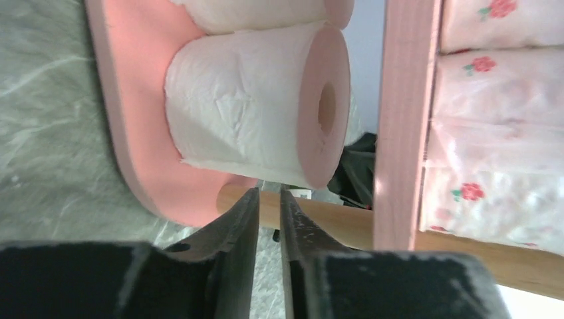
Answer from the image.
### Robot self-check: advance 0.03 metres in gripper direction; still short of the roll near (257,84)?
Yep

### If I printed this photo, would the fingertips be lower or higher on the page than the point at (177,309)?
Higher

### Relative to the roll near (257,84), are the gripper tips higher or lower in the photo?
Lower

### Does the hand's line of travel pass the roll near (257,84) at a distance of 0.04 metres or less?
Yep

